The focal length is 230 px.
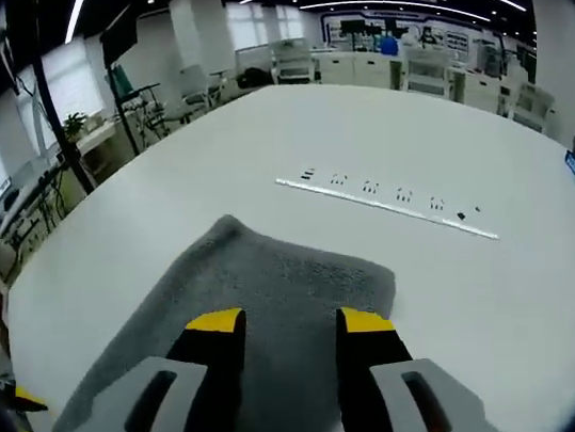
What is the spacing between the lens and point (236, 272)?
192mm

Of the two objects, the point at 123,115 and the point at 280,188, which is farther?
the point at 123,115

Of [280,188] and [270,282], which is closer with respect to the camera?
[270,282]

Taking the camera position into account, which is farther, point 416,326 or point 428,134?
point 428,134

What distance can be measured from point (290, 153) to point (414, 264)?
25.0 cm

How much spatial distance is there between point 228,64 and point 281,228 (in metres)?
4.540

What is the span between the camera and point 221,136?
46.4 cm

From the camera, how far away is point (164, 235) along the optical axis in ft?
0.822

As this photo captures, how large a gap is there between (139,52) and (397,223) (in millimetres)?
4927

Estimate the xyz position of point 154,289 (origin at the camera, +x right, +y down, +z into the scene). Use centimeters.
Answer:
(-13.2, 7.4, 18.9)

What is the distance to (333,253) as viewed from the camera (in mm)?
191

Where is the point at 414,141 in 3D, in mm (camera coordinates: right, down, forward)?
(223, -129, 337)

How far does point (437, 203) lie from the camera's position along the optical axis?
0.224 metres

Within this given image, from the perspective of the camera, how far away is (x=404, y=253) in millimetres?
186

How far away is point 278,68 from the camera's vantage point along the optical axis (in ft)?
7.333

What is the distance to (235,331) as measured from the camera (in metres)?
0.087

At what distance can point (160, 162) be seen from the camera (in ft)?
1.392

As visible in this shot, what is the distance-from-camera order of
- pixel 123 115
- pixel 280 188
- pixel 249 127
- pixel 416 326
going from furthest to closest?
pixel 123 115
pixel 249 127
pixel 280 188
pixel 416 326

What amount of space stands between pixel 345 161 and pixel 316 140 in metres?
0.089

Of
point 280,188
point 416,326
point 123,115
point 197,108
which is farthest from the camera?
point 197,108

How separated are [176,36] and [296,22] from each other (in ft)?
11.865

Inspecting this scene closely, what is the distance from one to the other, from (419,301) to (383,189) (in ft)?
0.478

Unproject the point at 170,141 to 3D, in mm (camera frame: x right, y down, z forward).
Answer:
(-311, -197, 520)
